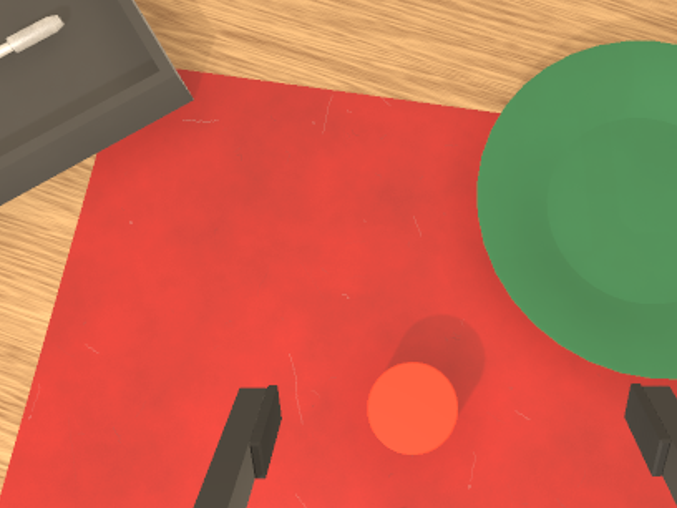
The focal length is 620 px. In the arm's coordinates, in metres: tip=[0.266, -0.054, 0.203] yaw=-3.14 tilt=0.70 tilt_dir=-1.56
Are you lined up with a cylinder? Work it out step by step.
Cylinder: pixel (412, 407)
Going straight down, the gripper lands at: (429, 409)
Gap right in the picture ≈ -0.010 m
Gap up in the picture ≈ 0.001 m
Picture right, in the arm's axes = (cos(yaw), sin(yaw)) = (cos(-3.14), sin(-3.14)) = (-1.000, -0.002)
Picture up, in the arm's axes = (-sin(yaw), cos(yaw)) = (0.002, -1.000)
Move = gap right · picture right + gap up · picture up = -0.010 · (-1.000, -0.002) + 0.001 · (0.002, -1.000) = (0.010, -0.001) m
Goal = tip + move = (0.266, -0.054) + (0.010, -0.001) = (0.276, -0.055) m
Distance to move = √(0.010² + (-0.001)²) = 0.010 m
Lined up (within 0.02 m)? 0.010 < 0.02, so yes
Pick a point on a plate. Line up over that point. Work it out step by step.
Plate: pixel (656, 210)
Going straight down, the gripper lands at: (429, 409)
Gap right in the picture ≈ 0.150 m
Gap up in the picture ≈ 0.129 m
Picture right, in the arm's axes = (cos(yaw), sin(yaw)) = (cos(-3.14), sin(-3.14)) = (-1.000, -0.002)
Picture up, in the arm's axes = (-sin(yaw), cos(yaw)) = (0.002, -1.000)
Move = gap right · picture right + gap up · picture up = 0.150 · (-1.000, -0.002) + 0.129 · (0.002, -1.000) = (-0.150, -0.129) m
Goal = tip + move = (0.266, -0.054) + (-0.150, -0.129) = (0.116, -0.183) m
Distance to move = √((-0.150)² + (-0.129)²) = 0.198 m
Lined up to begin with (within 0.02 m)? 0.198 ≥ 0.02, so no
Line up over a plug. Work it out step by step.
Plug: pixel (20, 40)
Going straight down, the gripper lands at: (429, 409)
Gap right in the picture ≈ -0.279 m
Gap up in the picture ≈ 0.248 m
Picture right, in the arm's axes = (cos(yaw), sin(yaw)) = (cos(-3.14), sin(-3.14)) = (-1.000, -0.002)
Picture up, in the arm's axes = (-sin(yaw), cos(yaw)) = (0.002, -1.000)
Move = gap right · picture right + gap up · picture up = -0.279 · (-1.000, -0.002) + 0.248 · (0.002, -1.000) = (0.279, -0.247) m
Goal = tip + move = (0.266, -0.054) + (0.279, -0.247) = (0.545, -0.301) m
Distance to move = √(0.279² + (-0.247)²) = 0.373 m
Lined up to begin with (within 0.02 m)? 0.373 ≥ 0.02, so no
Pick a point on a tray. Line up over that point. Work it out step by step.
Tray: pixel (7, 93)
Going straight down, the gripper lands at: (429, 409)
Gap right in the picture ≈ -0.289 m
Gap up in the picture ≈ 0.213 m
Picture right, in the arm's axes = (cos(yaw), sin(yaw)) = (cos(-3.14), sin(-3.14)) = (-1.000, -0.002)
Picture up, in the arm's axes = (-sin(yaw), cos(yaw)) = (0.002, -1.000)
Move = gap right · picture right + gap up · picture up = -0.289 · (-1.000, -0.002) + 0.213 · (0.002, -1.000) = (0.289, -0.212) m
Goal = tip + move = (0.266, -0.054) + (0.289, -0.212) = (0.555, -0.266) m
Distance to move = √(0.289² + (-0.212)²) = 0.358 m
Lined up to begin with (within 0.02 m)? 0.358 ≥ 0.02, so no
